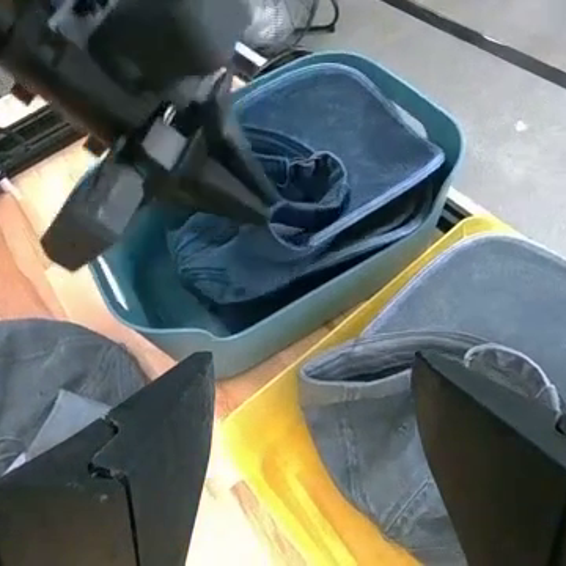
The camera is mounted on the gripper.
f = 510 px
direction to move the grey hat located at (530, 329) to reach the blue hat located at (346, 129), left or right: left
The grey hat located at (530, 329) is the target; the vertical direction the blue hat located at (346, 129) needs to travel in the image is down.
